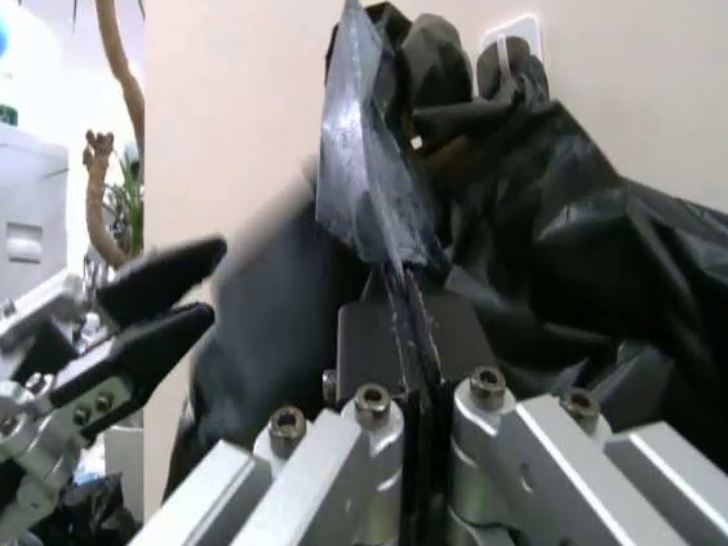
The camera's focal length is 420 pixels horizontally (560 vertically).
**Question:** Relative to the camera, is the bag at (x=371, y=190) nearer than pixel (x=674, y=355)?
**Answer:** Yes

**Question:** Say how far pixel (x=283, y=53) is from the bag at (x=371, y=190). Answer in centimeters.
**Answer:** approx 43.9cm

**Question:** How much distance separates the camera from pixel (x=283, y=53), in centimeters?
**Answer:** Pixel (x=283, y=53) sits about 51.2cm away.

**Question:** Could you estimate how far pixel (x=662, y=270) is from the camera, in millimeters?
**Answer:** Somewhere near 253mm.

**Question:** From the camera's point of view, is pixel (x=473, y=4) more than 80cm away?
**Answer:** No

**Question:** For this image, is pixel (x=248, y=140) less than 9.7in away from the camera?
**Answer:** No

